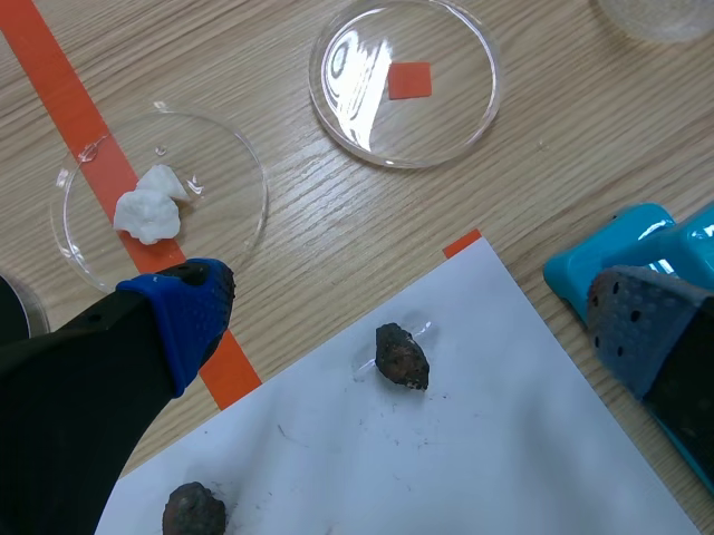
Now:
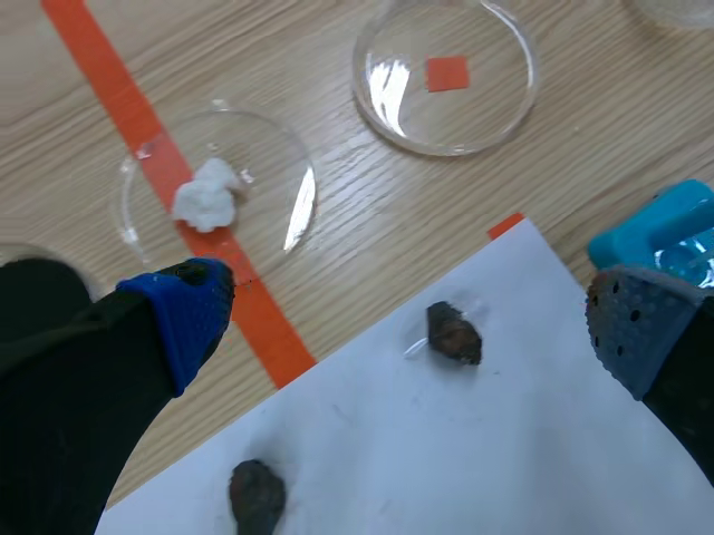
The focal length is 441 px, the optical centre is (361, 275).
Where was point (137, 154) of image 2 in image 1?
[79, 157]
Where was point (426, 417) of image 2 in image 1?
[372, 440]
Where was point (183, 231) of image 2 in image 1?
[125, 242]
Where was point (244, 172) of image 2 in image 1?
[192, 180]
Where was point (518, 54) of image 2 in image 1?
[483, 61]
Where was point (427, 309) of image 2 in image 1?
[377, 330]
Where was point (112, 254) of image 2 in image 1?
[49, 264]
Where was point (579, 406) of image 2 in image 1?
[527, 430]
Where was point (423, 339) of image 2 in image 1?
[371, 361]
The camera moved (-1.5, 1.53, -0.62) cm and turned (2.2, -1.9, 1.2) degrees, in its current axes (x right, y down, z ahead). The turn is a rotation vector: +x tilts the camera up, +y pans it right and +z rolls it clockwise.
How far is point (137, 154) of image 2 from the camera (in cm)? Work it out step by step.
Match in image 1: (79, 157)
Lens distortion: small
With the camera's turn undone = (79, 157) rotated by (-2.2, 1.9, -1.2) degrees = (99, 183)
Parallax in x = 99 - 137 = -38 px
Pixels from centre = 99 - 361 = -262 px
Depth = (focal length · move right - pixels from centre · move ahead) / parallax = (441 · (-1.5) - (-262) · (-0.62)) / (-38) = (-661.5 - 162.44) / (-38) = -823.94 / (-38) = 21.7 cm
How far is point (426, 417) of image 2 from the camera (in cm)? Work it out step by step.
Match in image 1: (372, 440)
Lens distortion: small
With the camera's turn undone = (372, 440) rotated by (-2.2, 1.9, -1.2) degrees = (391, 459)
Parallax in y = 459 - 417 = 42 px
Pixels from centre = 459 - 275 = 184 px
Depth = (focal length · move down - pixels from centre · move ahead) / parallax = (441 · 1.53 - 184 · (-0.62)) / 42 = (674.73 - (-114.08)) / 42 = 788.81 / 42 = 18.8 cm
